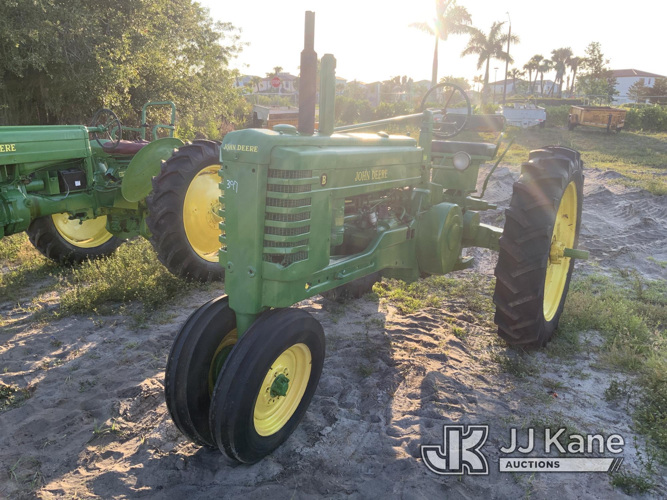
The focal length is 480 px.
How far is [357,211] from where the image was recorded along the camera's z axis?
345 cm

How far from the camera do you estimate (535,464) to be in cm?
267

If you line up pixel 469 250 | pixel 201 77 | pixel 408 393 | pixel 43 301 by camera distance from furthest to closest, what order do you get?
pixel 201 77 → pixel 469 250 → pixel 43 301 → pixel 408 393

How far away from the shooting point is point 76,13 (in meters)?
11.0

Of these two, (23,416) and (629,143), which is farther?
(629,143)

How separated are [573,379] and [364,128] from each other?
254cm

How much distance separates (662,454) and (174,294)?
4231 mm

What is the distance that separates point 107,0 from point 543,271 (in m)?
12.9

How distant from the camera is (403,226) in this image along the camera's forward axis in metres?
3.69

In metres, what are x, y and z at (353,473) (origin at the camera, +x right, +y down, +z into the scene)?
(0.10, 1.18, 2.56)

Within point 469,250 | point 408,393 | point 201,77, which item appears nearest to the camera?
point 408,393

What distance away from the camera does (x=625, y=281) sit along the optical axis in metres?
5.55

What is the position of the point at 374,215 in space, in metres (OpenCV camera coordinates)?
(0.30, -0.25, 3.49)

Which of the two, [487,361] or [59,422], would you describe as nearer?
[59,422]

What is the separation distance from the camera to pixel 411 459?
2.66m

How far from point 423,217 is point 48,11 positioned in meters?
10.9

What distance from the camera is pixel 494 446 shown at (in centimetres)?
280

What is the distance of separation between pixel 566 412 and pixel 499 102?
52827 millimetres

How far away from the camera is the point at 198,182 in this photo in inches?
203

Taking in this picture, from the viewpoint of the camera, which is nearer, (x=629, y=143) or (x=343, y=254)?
(x=343, y=254)

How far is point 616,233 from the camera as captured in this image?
731 cm

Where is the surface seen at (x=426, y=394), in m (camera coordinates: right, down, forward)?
(0.64, 0.99, 3.32)

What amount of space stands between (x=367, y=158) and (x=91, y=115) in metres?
12.0
